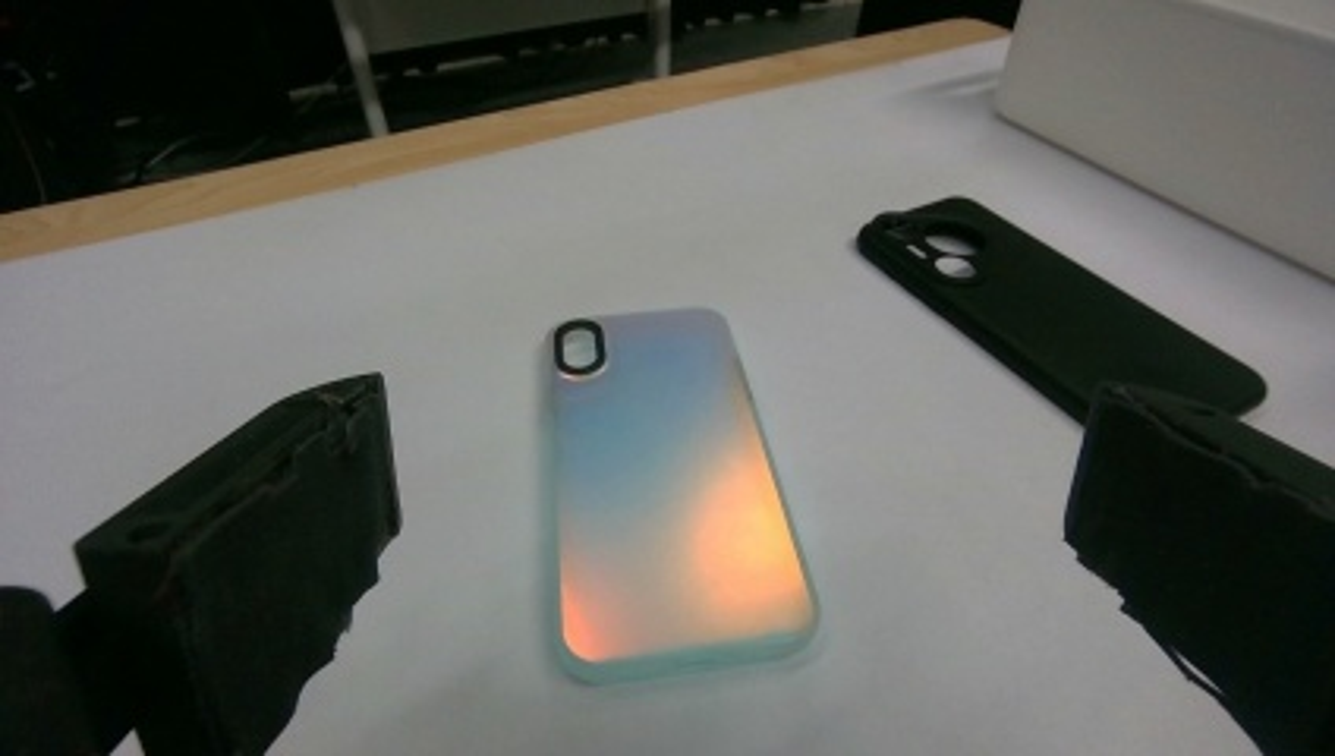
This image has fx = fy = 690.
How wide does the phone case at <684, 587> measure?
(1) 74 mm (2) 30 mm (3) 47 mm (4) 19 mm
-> 1
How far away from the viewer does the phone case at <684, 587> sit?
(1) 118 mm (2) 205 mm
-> 2
